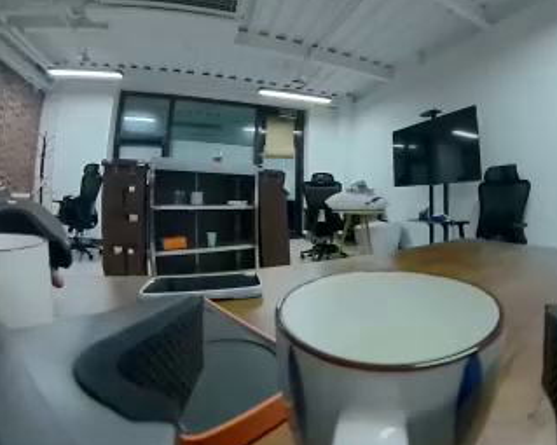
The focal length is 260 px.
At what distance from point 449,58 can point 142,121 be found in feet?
17.00

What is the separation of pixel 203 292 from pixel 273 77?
4.82 meters

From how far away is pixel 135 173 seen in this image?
5.589 ft

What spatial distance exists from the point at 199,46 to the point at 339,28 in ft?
6.60

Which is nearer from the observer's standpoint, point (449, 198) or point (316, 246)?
point (449, 198)

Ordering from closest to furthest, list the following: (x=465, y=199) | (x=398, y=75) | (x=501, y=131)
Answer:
(x=501, y=131) < (x=465, y=199) < (x=398, y=75)

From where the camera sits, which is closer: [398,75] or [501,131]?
[501,131]

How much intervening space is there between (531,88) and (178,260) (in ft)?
11.49

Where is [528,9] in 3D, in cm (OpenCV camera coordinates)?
(221.2, -201.1, 121.1)

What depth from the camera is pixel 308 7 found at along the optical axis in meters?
2.39

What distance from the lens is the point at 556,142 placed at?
1.29 m

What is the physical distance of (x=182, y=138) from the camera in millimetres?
4879

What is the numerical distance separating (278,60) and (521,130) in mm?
3536

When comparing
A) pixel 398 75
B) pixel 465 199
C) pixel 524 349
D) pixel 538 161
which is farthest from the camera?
pixel 398 75

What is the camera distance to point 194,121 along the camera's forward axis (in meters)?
4.86

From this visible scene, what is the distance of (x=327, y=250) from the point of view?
352.7cm

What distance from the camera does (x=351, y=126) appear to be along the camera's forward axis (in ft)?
15.52

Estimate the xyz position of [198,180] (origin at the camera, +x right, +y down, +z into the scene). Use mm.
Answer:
(-697, -345, 2320)

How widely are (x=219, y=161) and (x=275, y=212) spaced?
0.68 m

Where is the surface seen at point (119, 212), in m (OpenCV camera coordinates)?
(-1.036, -0.043, 1.715)

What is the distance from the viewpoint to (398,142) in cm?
289.3

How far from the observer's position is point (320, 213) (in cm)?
343.2

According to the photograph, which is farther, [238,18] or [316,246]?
[316,246]
